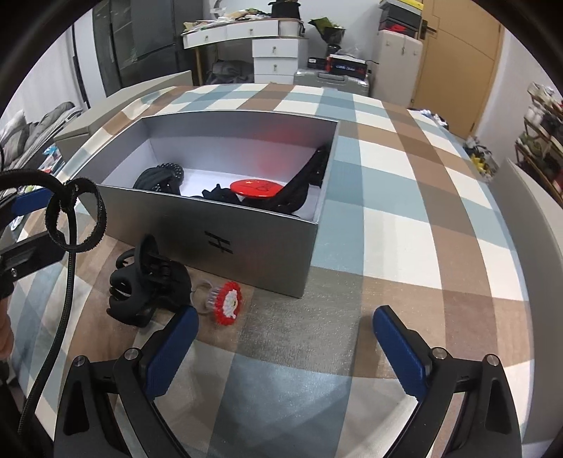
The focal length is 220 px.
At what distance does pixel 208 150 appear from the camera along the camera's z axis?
167 millimetres

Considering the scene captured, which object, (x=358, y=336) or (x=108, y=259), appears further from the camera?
(x=108, y=259)

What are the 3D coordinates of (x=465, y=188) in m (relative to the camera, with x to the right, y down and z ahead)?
(0.225, -0.072, 0.200)

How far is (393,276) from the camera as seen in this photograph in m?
0.131

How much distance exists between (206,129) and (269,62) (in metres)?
1.579

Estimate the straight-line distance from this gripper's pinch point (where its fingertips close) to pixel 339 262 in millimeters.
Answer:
41

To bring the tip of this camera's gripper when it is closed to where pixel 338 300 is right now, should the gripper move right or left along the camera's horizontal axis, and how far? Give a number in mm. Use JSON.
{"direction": "right", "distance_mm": 28}

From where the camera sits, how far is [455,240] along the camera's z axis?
15.0 centimetres

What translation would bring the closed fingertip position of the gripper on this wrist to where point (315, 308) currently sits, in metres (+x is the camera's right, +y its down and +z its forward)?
(0.015, 0.000, -0.011)

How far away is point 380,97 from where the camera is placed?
111.6cm

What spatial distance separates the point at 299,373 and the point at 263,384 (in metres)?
0.019

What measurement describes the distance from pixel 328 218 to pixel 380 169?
9.9 centimetres

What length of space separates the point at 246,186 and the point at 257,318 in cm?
8.9

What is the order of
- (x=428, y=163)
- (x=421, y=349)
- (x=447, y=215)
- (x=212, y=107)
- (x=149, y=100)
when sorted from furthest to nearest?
(x=149, y=100)
(x=212, y=107)
(x=428, y=163)
(x=447, y=215)
(x=421, y=349)

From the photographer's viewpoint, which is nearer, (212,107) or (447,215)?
(447,215)

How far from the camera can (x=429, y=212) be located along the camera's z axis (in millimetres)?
168

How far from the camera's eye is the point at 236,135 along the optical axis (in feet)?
0.491

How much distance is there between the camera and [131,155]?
15.0 cm

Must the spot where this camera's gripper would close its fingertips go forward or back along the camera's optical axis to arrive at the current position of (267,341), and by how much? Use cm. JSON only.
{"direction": "back", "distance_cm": 2.2}

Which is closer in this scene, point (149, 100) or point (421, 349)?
point (421, 349)

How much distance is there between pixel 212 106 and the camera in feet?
1.011

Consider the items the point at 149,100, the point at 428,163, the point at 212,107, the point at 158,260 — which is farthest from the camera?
the point at 149,100

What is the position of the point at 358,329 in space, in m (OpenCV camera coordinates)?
(0.040, 0.048, 0.111)

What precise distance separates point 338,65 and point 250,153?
4.217 feet

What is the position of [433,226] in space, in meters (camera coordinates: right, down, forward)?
(0.128, -0.016, 0.159)

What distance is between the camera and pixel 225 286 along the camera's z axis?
0.340 feet

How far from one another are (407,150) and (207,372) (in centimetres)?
31.1
